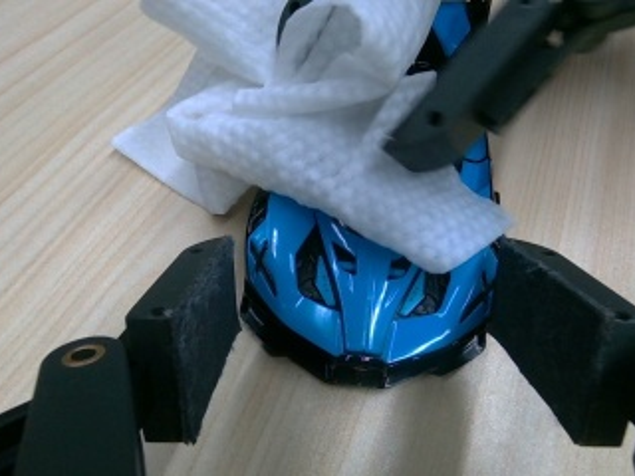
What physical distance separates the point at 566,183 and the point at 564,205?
0.41 inches

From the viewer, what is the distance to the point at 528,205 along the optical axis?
147mm

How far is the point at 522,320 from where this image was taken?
0.084 meters

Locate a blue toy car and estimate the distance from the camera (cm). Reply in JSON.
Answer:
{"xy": [368, 298], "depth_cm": 9.5}

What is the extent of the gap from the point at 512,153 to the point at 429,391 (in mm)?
96

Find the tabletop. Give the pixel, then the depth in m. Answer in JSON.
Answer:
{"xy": [26, 127], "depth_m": 0.159}

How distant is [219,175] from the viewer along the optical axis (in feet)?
0.425

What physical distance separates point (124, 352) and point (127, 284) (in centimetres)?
7.2

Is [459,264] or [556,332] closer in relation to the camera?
[556,332]

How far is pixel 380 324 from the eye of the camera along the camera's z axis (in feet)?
0.306

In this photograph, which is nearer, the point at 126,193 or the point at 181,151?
the point at 181,151

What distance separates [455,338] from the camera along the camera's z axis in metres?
0.094

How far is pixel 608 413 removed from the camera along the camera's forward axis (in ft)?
0.212

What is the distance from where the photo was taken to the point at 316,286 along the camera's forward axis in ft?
0.318

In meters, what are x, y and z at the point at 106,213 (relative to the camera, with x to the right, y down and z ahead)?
(-0.068, -0.008, 0.140)

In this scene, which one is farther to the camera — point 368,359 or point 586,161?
point 586,161

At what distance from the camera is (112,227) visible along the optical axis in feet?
0.452

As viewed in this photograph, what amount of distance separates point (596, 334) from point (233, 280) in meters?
0.068

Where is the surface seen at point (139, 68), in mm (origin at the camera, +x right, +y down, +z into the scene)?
(-73, -70, 178)
